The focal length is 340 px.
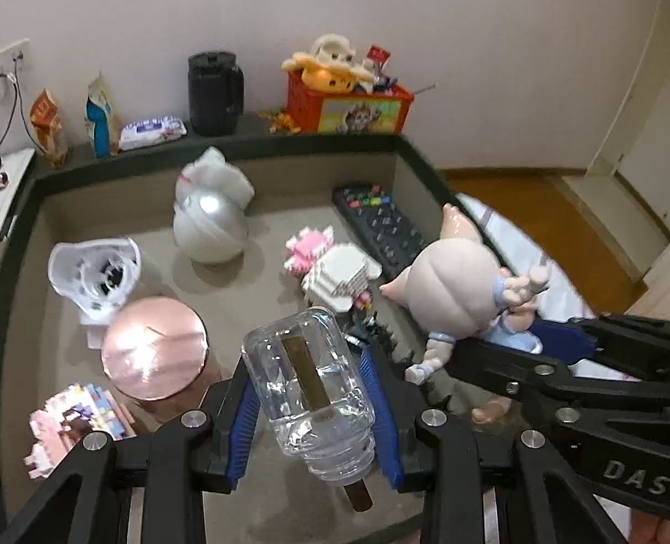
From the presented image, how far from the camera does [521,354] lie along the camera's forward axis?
11.0 cm

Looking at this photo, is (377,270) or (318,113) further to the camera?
(318,113)

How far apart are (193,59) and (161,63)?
114 millimetres

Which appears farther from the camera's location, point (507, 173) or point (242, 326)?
point (507, 173)

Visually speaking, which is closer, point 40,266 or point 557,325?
point 557,325

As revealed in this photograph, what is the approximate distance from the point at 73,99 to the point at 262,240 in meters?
0.940

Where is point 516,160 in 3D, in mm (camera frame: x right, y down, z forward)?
(1123, -668, 1774)

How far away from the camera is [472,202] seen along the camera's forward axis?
30.9 centimetres

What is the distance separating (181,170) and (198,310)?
97mm

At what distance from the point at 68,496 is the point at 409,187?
10.45 inches

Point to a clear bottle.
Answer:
(312, 389)

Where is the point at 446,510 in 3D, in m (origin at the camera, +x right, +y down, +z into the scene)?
(0.022, 0.045, 0.050)

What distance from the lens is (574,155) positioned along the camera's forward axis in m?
2.015

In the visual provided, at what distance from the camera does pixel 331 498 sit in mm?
136

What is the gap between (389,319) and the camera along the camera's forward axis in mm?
205

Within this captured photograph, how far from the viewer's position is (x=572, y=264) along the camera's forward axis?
1.479 meters

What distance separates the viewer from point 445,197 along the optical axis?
216mm

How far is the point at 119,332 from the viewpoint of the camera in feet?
0.378
